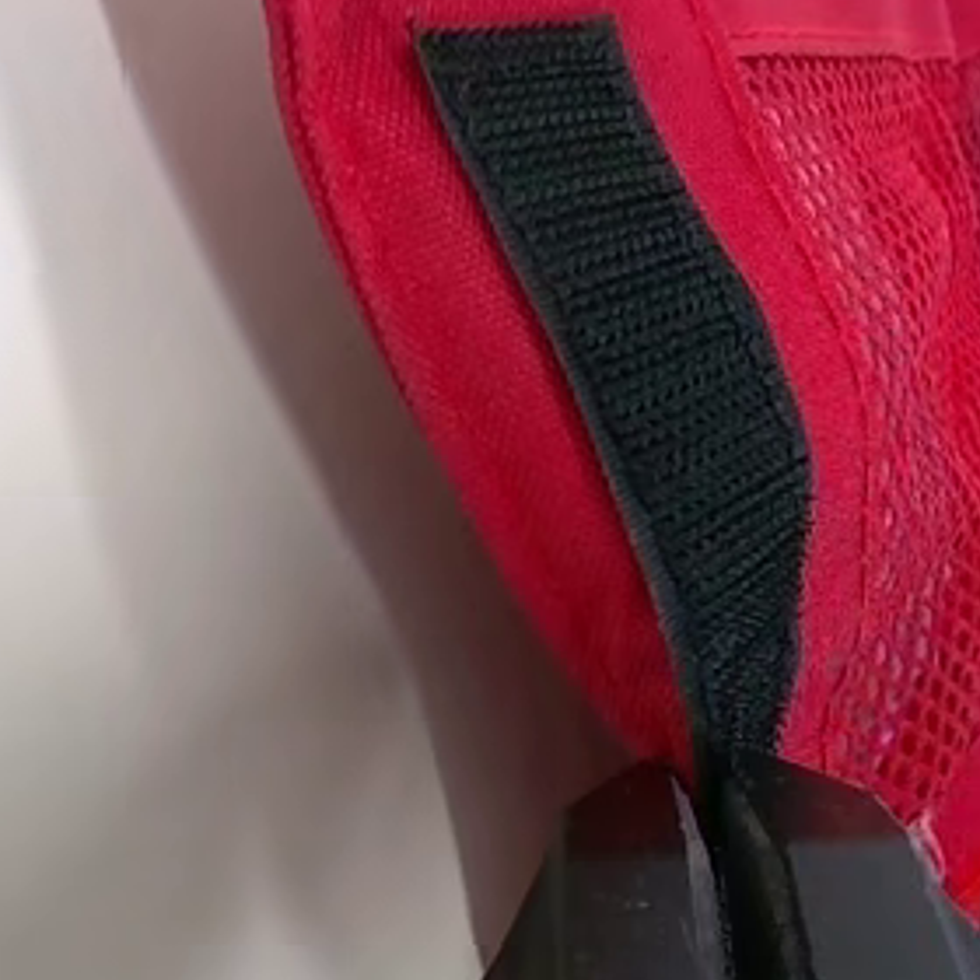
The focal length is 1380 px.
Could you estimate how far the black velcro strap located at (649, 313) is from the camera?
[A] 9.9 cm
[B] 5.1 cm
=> A
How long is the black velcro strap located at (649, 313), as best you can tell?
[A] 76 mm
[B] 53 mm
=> B
